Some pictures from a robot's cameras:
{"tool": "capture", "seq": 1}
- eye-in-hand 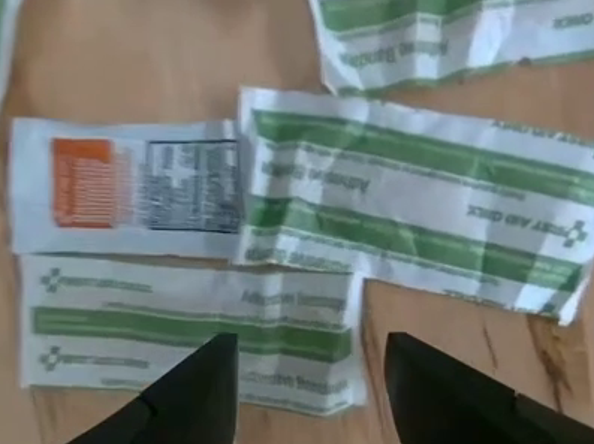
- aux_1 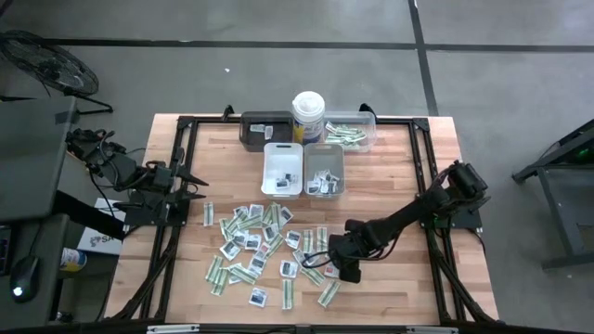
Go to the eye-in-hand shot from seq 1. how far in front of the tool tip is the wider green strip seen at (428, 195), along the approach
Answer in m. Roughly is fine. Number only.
0.01
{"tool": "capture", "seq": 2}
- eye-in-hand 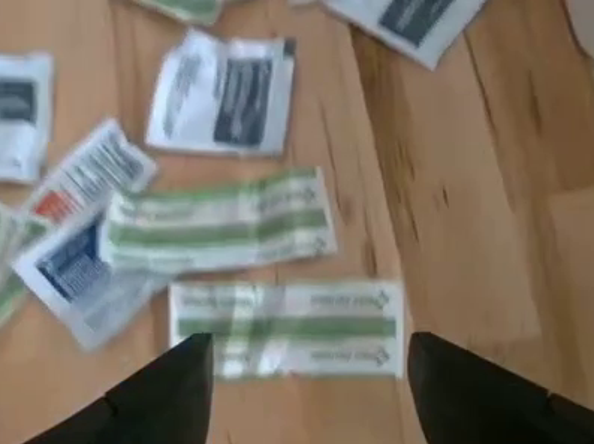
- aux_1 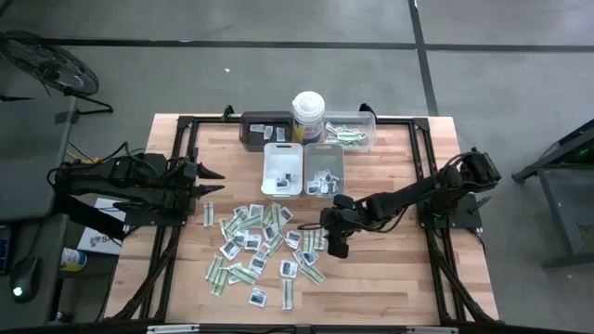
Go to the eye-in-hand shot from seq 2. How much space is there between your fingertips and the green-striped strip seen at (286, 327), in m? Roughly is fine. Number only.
0.07
